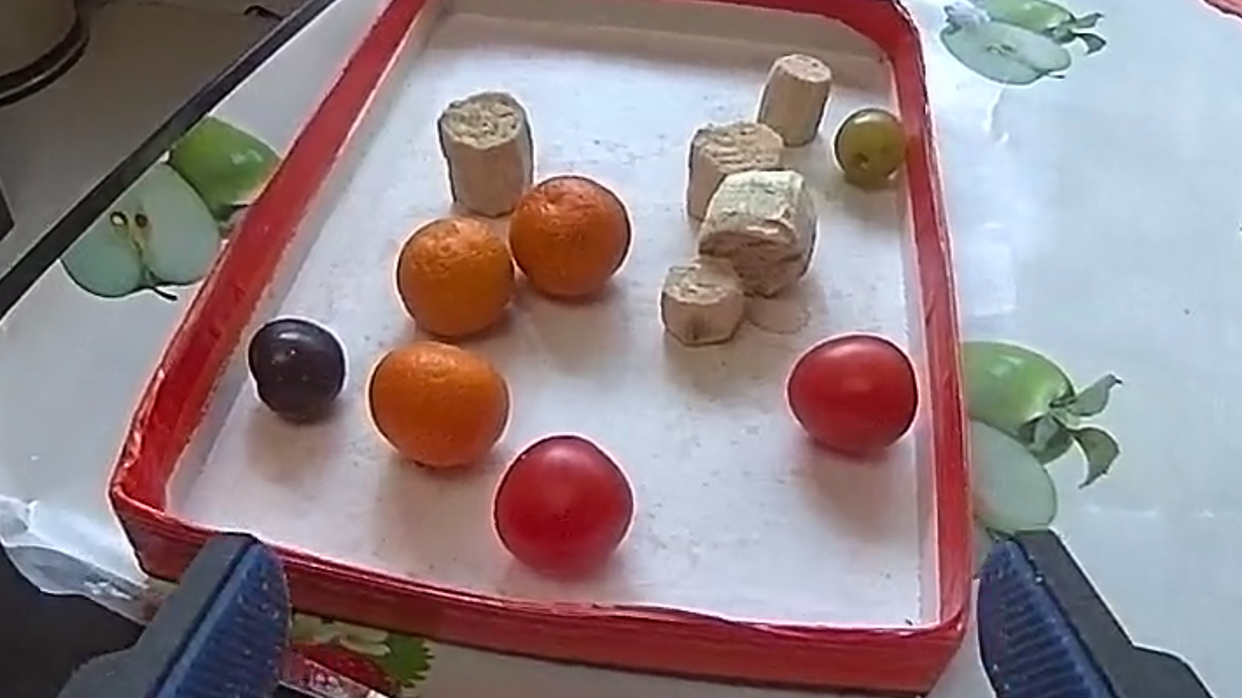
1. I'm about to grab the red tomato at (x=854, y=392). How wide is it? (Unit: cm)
Around 3.5 cm across.
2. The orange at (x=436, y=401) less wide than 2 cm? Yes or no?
no
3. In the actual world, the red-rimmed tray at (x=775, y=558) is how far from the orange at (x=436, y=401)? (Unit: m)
About 0.094 m.
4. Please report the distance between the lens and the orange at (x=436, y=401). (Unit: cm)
Its depth is about 26.3 cm.
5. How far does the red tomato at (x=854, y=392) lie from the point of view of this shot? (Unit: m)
The depth is 0.278 m.
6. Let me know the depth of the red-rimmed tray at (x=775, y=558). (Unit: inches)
I'd say 10.4 in.
